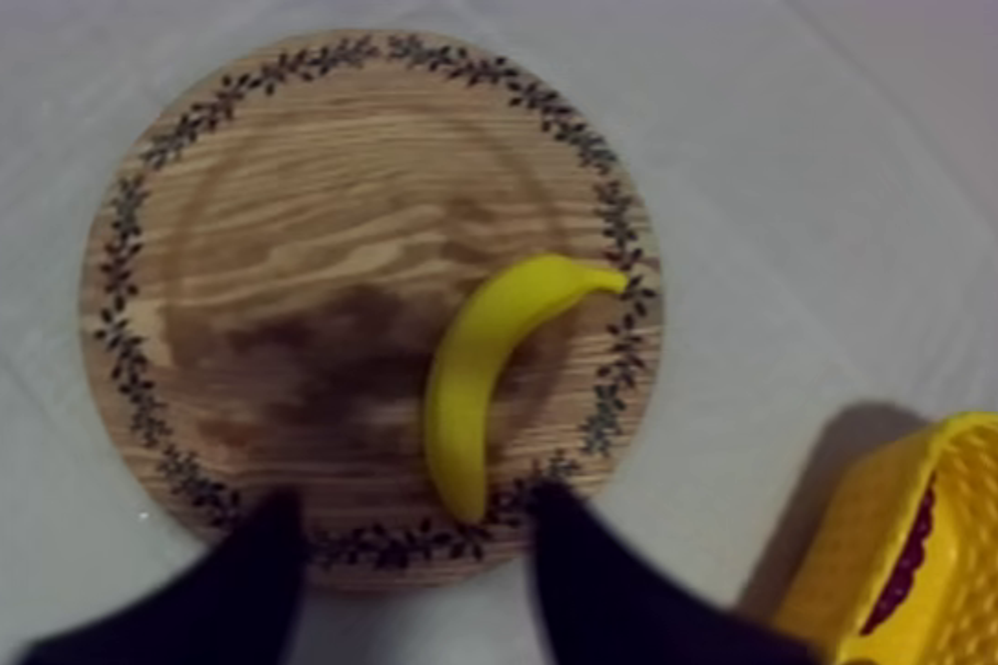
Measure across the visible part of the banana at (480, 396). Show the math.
Real size ≈ 12.2 cm
Opposite edges: (431, 477), (566, 260)
Apparent size = √((566 − 431)² + (477 − 260)²) = 256 px
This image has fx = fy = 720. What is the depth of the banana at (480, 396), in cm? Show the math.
Depth = focal length × real size / apparent size = 720 × 12.2 / 256 = 34.3 cm
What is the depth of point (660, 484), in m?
0.355
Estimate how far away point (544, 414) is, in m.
0.348
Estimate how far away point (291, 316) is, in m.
0.352
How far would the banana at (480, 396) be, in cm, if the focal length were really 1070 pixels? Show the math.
Depth = focal length × real size / apparent size = 1070 × 12.2 / 256 = 51.0 cm
